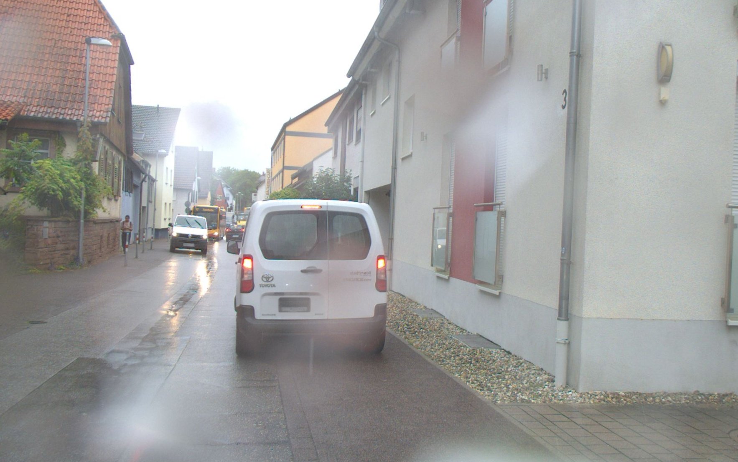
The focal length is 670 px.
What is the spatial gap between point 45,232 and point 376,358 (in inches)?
524

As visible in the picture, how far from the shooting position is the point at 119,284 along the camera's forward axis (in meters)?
16.2

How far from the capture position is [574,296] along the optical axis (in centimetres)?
673

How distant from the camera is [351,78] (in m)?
22.5

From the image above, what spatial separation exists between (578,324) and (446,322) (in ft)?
14.3

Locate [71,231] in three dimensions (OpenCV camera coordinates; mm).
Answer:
(-8482, 5, 19489)

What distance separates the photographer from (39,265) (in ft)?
58.0

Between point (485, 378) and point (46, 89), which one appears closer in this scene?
point (485, 378)

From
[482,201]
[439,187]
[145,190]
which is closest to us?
[482,201]

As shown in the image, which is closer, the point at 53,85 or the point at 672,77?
the point at 672,77

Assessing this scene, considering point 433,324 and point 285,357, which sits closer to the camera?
point 285,357

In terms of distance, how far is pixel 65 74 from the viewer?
72.4ft

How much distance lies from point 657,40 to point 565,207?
181 cm

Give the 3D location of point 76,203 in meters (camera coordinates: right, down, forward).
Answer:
(-8.13, -0.74, 19.01)

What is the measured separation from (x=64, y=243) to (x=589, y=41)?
1643 centimetres

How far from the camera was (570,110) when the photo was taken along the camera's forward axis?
7.09m

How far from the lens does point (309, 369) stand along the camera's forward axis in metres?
7.38

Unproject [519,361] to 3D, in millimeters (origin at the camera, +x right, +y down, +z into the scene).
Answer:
(1768, 1462, 7922)

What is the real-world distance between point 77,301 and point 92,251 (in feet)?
30.7

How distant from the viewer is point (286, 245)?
7597 mm

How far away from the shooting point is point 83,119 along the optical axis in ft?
68.6

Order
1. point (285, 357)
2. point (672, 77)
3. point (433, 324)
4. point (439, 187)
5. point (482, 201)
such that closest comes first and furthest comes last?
1. point (672, 77)
2. point (285, 357)
3. point (482, 201)
4. point (433, 324)
5. point (439, 187)

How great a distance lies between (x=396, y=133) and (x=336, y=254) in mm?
9348
